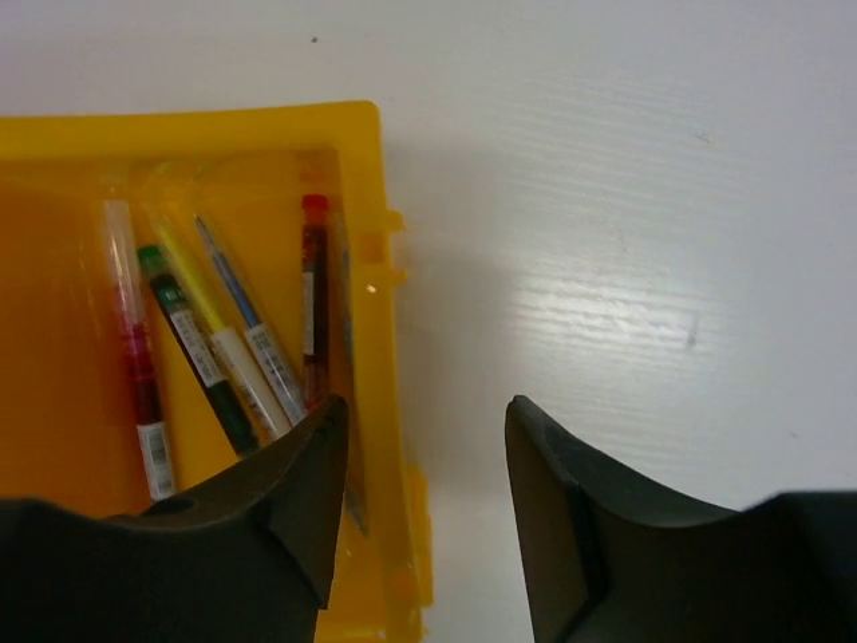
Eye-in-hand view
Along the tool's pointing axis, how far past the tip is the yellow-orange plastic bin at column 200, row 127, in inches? 1.4 inches
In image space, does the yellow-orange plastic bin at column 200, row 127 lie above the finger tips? Yes
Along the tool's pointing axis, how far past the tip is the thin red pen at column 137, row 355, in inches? 1.4 inches
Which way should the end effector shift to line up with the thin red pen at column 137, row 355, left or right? Left
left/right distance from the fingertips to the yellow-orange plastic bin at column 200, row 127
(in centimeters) Left: 5.3 centimeters
